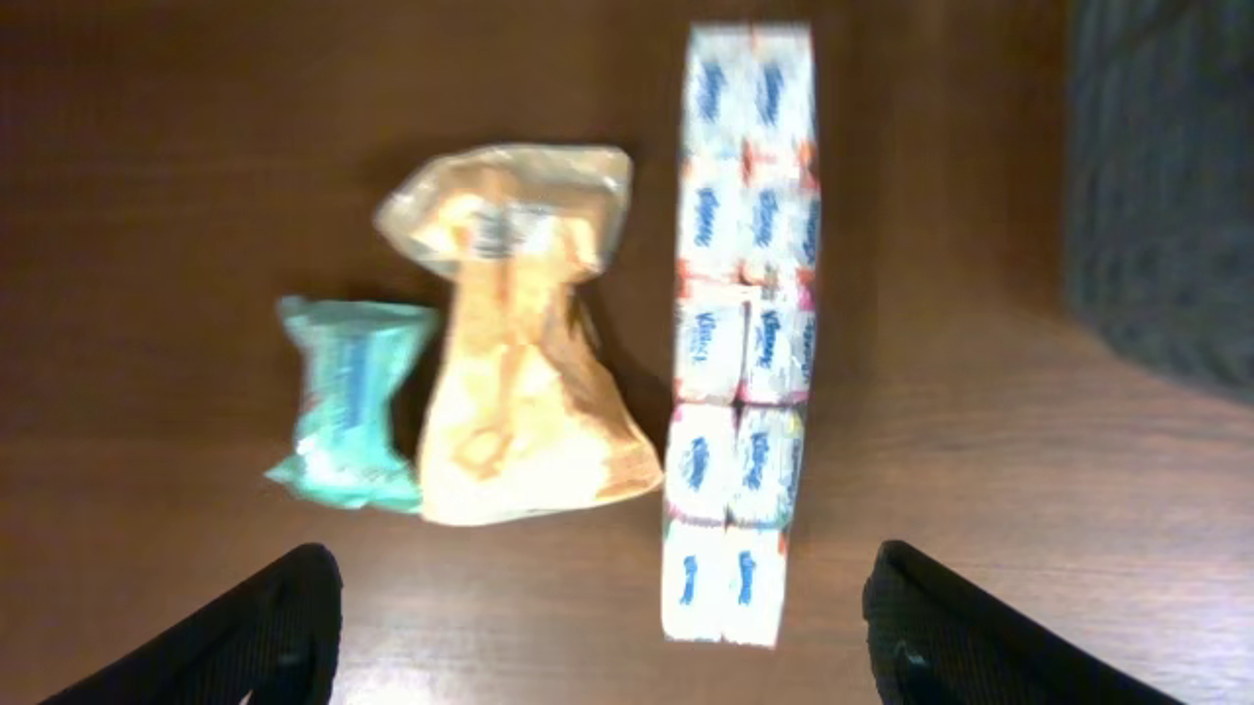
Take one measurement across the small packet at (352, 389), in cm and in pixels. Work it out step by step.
True size ≈ 11.5 cm
Edges: (343, 508), (360, 301)
Size in pixels = √((360 - 343)² + (508 - 301)²) = 208 px
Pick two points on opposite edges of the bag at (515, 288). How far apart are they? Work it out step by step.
True size ≈ 20.4 cm
Edges: (497, 146), (544, 513)
Size in pixels = √((544 - 497)² + (513 - 146)²) = 370 px
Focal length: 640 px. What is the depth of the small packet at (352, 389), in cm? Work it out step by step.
Depth = focal length × true size / size in pixels = 640 × 11.5 / 208 = 35.4 cm
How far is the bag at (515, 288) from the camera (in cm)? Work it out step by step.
Depth = focal length × true size / size in pixels = 640 × 20.4 / 370 = 35.3 cm
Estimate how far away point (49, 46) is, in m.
0.41
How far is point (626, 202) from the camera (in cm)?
35.2
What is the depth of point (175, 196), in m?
0.40
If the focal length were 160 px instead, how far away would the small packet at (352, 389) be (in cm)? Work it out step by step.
Depth = focal length × true size / size in pixels = 160 × 11.5 / 208 = 8.8 cm
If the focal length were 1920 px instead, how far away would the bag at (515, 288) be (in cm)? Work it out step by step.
Depth = focal length × true size / size in pixels = 1920 × 20.4 / 370 = 105.9 cm
